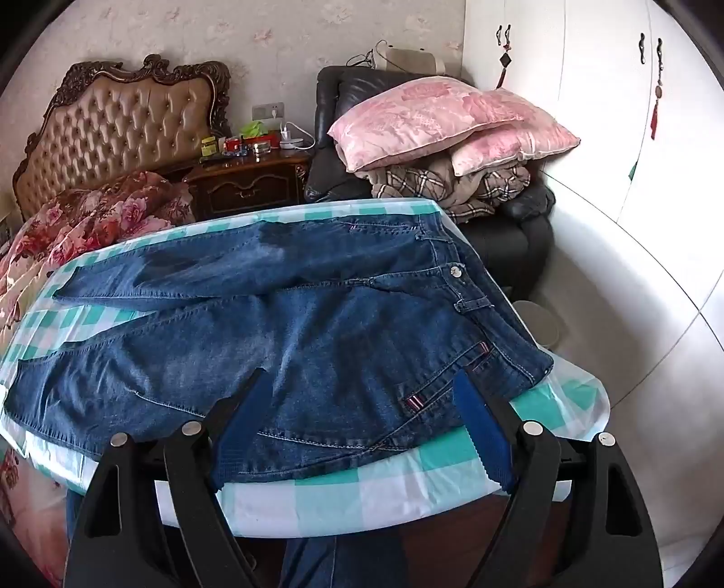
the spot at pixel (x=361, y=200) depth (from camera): 59.9 cm
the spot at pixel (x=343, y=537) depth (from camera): 17.6 cm
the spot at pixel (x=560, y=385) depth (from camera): 26.5 cm
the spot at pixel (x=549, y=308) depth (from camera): 96.6 cm
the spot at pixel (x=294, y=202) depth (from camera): 115.1 cm
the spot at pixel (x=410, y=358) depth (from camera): 27.4 cm
